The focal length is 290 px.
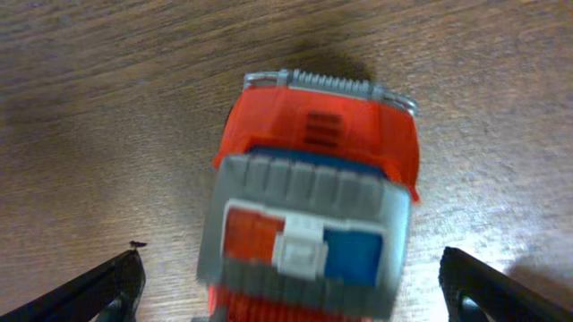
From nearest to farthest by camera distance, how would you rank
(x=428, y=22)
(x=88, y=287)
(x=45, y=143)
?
(x=88, y=287) < (x=428, y=22) < (x=45, y=143)

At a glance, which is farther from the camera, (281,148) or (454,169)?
(454,169)

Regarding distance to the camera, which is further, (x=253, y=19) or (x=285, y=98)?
(x=253, y=19)

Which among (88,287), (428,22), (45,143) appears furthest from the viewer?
(45,143)

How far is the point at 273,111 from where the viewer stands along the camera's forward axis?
7.5 cm

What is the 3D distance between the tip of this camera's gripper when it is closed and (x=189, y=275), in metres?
0.068

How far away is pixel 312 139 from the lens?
0.233ft

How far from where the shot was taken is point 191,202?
5.18 inches

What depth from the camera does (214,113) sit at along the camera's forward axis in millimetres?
122

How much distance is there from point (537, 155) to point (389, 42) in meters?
0.071

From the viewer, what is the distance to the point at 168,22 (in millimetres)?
117

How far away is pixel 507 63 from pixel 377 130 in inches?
2.85

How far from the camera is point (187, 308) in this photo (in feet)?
0.472

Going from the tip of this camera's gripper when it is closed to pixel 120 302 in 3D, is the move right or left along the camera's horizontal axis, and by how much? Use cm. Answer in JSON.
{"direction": "left", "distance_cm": 4.7}

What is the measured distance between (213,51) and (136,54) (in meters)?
0.034

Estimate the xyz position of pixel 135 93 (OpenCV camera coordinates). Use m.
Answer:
(-0.064, -0.029, 0.124)

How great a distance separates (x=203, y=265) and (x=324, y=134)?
4.0cm

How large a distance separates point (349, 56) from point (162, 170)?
0.306 ft

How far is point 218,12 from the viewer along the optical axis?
11.3 cm

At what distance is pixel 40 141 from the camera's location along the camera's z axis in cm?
13.5

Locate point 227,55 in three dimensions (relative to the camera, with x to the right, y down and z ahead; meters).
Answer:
(-0.022, -0.042, 0.116)

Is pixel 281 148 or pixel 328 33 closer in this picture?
pixel 281 148

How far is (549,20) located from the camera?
0.331 feet

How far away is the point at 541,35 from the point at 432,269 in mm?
98

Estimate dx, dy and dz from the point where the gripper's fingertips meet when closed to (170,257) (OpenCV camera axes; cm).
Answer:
(-5.4, 1.2, 4.4)

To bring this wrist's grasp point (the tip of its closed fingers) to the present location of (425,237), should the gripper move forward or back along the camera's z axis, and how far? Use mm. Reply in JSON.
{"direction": "forward", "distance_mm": 27}

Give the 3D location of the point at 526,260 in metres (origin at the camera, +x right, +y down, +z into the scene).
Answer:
(0.100, 0.042, 0.119)
